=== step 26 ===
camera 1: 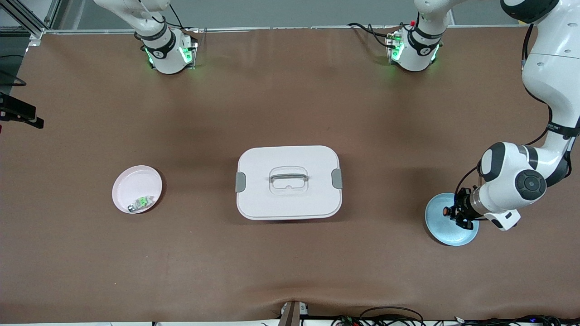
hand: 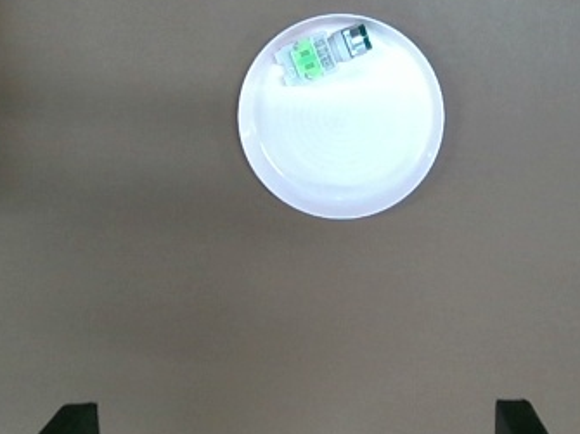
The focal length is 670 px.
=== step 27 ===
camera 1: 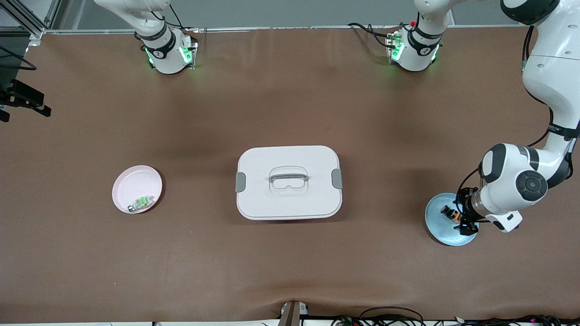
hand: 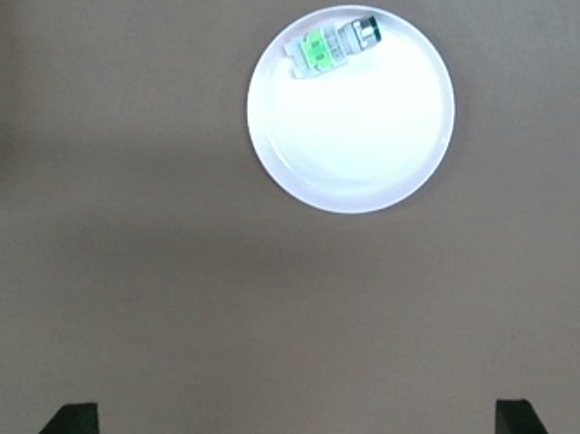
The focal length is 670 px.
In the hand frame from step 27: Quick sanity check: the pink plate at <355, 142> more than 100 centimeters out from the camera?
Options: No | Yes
No

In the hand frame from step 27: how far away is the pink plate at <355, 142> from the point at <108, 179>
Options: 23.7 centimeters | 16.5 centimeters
23.7 centimeters

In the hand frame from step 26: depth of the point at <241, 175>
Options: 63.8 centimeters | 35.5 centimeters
63.8 centimeters

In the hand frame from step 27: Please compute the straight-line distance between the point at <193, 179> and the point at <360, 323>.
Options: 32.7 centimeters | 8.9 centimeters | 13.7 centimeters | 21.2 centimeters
21.2 centimeters

